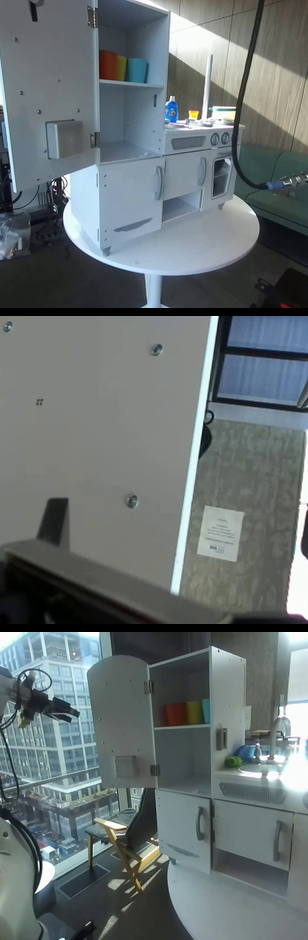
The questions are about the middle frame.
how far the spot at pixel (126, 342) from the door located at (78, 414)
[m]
0.057
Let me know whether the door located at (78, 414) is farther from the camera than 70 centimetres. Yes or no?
No
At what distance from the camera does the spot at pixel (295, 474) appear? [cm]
247.2
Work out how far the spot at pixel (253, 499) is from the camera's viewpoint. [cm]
243.9
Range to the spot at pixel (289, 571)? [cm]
239.4
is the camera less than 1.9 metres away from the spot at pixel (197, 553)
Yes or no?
No
